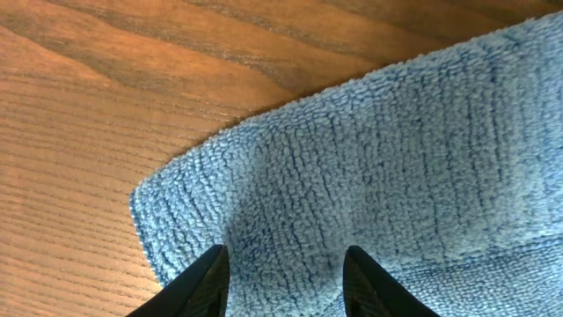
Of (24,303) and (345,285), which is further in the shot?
(24,303)

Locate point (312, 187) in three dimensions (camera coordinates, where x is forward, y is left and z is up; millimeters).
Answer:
(101, -10, -10)

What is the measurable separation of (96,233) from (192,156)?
56 millimetres

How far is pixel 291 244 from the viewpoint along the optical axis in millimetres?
103

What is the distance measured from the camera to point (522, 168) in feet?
0.305

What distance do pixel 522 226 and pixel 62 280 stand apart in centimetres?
18.1

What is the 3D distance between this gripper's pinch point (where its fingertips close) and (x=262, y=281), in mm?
17

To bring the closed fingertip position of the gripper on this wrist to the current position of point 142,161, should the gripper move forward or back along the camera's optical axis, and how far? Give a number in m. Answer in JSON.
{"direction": "forward", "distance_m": 0.018}

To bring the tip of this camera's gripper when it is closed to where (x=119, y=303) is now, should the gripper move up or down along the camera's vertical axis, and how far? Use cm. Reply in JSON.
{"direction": "down", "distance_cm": 2.8}

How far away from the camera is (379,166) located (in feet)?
0.321

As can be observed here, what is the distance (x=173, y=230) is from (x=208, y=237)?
0.014 meters

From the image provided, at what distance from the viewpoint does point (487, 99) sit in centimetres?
9.2

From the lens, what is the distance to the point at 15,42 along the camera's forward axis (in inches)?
4.36

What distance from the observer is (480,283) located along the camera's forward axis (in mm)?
99

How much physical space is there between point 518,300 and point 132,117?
0.156m

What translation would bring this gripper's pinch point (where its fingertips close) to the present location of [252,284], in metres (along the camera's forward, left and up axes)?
(0.011, 0.011, -0.013)

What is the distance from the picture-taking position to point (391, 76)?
3.77 inches

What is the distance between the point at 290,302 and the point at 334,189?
46mm

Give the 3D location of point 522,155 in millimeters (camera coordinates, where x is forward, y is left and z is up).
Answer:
(93, -78, 1)

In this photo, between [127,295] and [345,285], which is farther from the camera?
[127,295]

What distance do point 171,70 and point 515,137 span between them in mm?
122

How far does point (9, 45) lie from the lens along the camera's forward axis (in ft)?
0.364

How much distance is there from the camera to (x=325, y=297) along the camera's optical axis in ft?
0.344

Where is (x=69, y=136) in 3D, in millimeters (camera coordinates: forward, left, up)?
(114, 87, 9)
